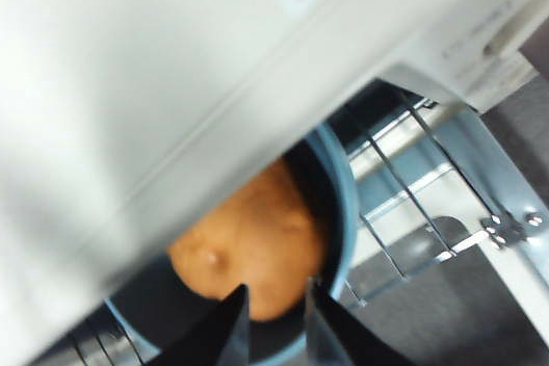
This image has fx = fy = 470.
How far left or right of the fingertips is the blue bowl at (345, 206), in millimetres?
right: 22 mm

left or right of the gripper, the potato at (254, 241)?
left

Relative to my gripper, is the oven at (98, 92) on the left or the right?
left

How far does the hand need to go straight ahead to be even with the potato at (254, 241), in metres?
approx. 0.036 m

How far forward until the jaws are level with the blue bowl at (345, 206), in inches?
approx. 1.3 in

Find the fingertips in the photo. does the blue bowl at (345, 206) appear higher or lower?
higher

